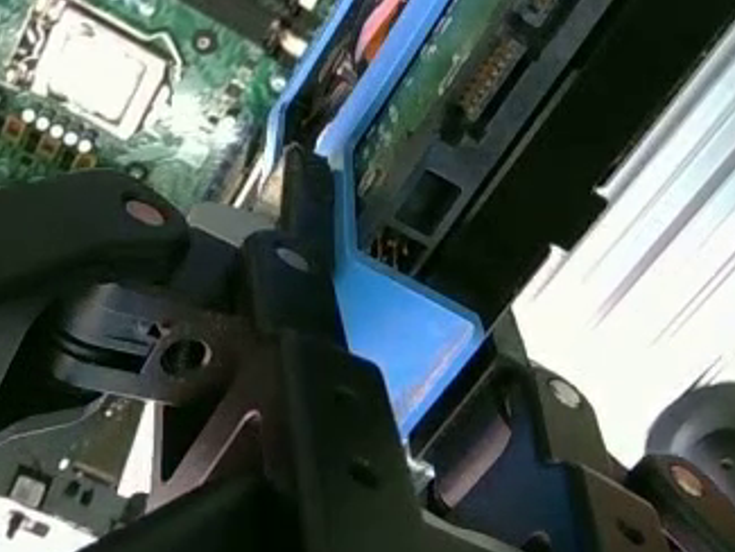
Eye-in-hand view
Input: Quick sanity check: point column 41, row 460 more than 7 in out from the camera?
Output: Yep.
Input: Which is farther from the spot the photo was taken from, point column 75, row 320 or point column 668, row 245? Answer in a sentence.
Output: Comparing how far point column 75, row 320 and point column 668, row 245 are from the camera, the farther is point column 668, row 245.
Input: distance from point column 10, row 252 to point column 444, row 397? A rough figure will do. Answer in a sentence.
Output: The actual distance between point column 10, row 252 and point column 444, row 397 is close to 3 in.
Input: Who is nearer to the camera, point column 213, row 349 or point column 444, row 397? Answer in a sentence.
Output: Of point column 213, row 349 and point column 444, row 397, nearest the camera position is point column 213, row 349.
